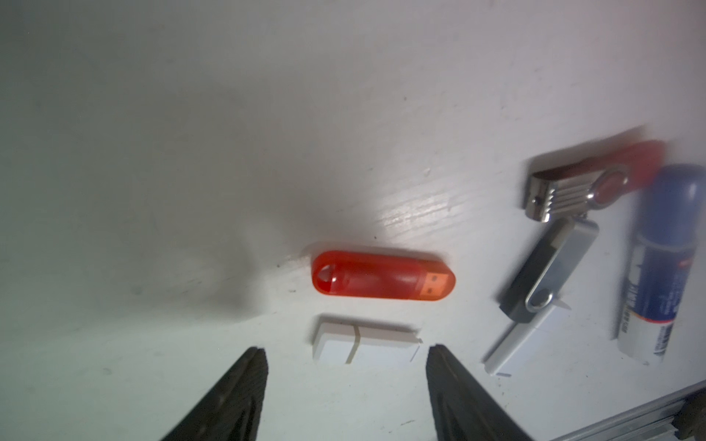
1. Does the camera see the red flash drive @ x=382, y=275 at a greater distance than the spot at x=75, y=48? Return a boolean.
True
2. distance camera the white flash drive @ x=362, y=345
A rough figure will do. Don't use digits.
Twelve centimetres.
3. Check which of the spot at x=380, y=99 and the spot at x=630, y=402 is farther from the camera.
The spot at x=630, y=402.
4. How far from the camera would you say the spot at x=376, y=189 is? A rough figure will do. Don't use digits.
Nine centimetres.
